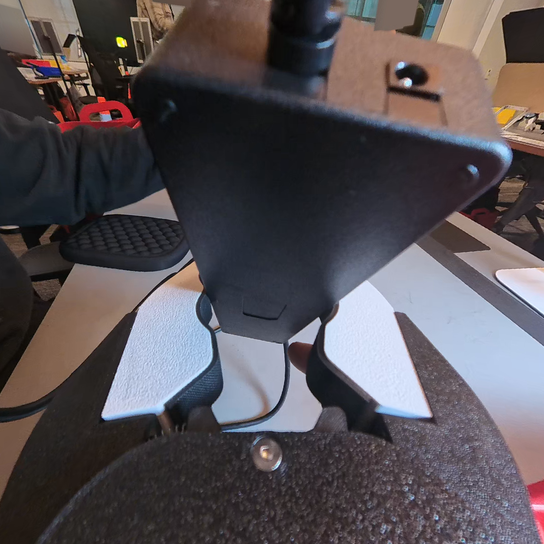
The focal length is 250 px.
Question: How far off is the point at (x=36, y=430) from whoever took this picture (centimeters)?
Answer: 5.5 centimeters

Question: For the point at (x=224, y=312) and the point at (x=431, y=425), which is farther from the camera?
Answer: the point at (x=224, y=312)

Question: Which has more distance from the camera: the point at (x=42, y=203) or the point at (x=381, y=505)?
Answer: the point at (x=42, y=203)

